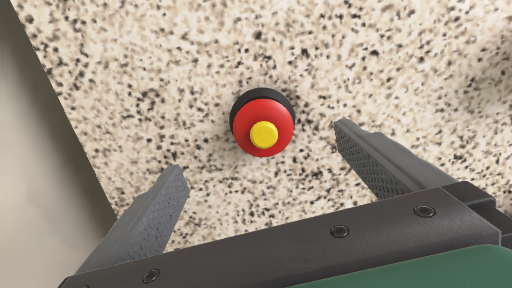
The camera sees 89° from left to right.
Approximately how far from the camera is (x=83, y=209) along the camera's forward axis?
21.00 inches

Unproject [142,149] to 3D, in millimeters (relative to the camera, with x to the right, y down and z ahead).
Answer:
(-144, 7, 333)

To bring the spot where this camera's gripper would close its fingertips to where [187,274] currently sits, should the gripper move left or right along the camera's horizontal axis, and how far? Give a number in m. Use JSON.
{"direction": "left", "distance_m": 0.019}

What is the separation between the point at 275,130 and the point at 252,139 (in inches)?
0.97

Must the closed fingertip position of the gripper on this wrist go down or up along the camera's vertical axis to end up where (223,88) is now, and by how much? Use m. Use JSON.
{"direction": "up", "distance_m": 0.076}

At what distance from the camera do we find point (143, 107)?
31.6 cm

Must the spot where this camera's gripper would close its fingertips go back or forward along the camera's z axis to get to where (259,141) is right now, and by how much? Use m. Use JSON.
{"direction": "forward", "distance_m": 0.076}

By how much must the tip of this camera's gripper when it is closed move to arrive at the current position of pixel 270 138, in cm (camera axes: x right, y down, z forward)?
(1.3, -1.6, 7.5)

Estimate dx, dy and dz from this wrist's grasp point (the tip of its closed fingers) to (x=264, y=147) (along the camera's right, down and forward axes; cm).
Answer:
(0.7, -0.7, 7.9)

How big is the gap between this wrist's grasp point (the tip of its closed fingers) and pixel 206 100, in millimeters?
155

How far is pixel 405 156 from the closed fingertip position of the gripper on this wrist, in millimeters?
97

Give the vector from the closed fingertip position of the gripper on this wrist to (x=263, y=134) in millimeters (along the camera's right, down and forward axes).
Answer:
(6, -19, 74)

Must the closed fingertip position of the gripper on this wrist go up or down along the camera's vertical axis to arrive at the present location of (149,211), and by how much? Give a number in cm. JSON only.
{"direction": "down", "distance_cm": 2.4}

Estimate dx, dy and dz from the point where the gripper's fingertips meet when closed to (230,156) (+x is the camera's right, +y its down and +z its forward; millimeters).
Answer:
(-35, 6, 152)

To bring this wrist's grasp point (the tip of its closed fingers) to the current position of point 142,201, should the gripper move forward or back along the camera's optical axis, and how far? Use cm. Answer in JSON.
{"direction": "back", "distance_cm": 4.4}

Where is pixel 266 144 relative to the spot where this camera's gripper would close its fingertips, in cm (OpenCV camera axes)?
(0.9, -1.0, 7.7)

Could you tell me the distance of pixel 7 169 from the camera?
40.3 cm

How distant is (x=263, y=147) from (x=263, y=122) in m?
0.026

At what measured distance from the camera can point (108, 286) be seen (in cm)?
7.0

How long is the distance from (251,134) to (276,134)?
0.025 meters
